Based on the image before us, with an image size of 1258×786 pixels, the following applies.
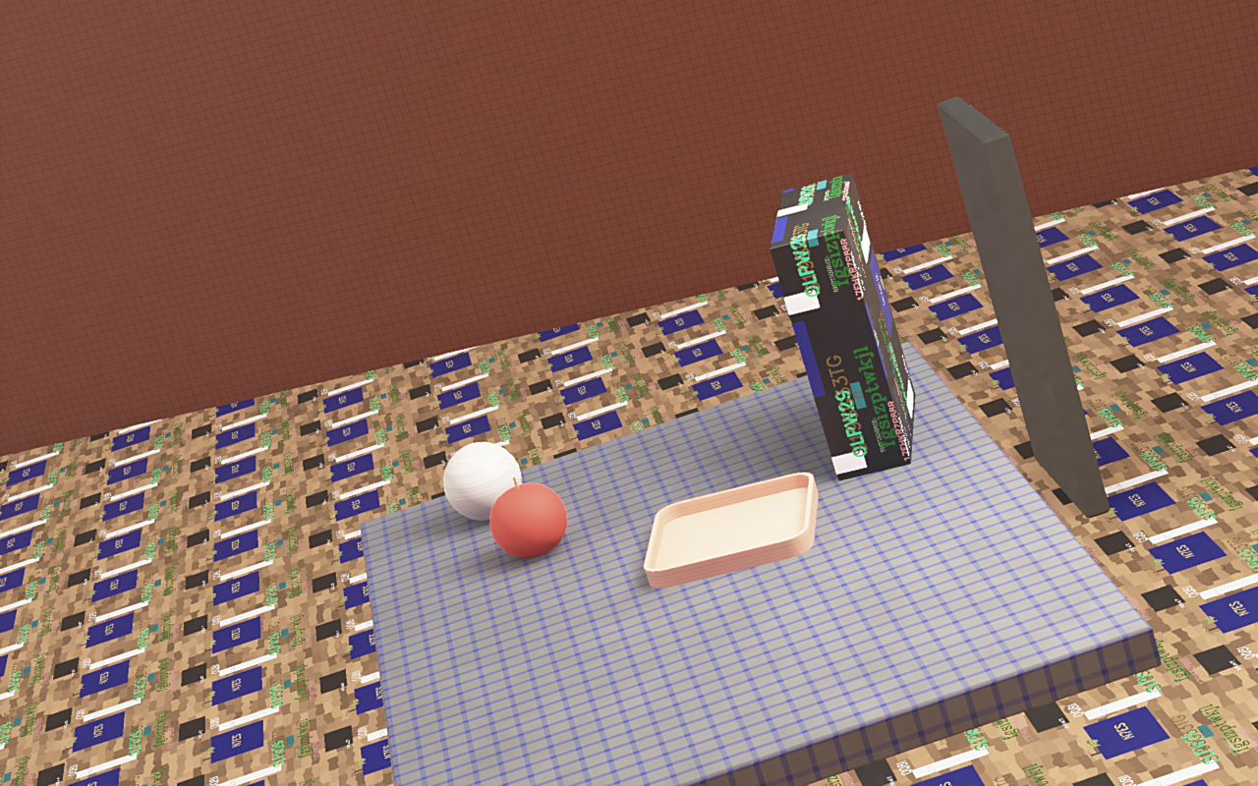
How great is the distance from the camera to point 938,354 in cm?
461.3

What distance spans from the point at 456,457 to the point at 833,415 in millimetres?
351

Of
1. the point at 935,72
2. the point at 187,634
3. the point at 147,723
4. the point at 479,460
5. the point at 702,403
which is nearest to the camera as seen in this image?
the point at 479,460

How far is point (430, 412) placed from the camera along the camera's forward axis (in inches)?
201.66

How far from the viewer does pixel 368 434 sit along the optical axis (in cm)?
510.8

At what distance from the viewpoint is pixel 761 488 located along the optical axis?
238.7 cm

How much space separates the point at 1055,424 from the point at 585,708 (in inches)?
71.99

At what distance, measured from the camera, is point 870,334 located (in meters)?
2.334

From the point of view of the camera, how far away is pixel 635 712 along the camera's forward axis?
6.811ft

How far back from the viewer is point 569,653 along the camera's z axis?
2.212 m

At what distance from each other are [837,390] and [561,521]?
25.0cm

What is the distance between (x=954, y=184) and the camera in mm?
5140

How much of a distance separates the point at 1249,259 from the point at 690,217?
42.55 inches

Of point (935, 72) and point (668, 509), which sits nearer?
point (668, 509)

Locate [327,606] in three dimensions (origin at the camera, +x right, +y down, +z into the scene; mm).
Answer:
(-443, 314, 4370)

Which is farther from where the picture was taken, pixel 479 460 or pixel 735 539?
pixel 479 460

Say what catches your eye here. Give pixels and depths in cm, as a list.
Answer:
- tray [732,531]: 233.9 cm
- ball [479,478]: 250.4 cm

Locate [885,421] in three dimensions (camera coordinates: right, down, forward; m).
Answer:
(0.203, 0.023, 2.357)
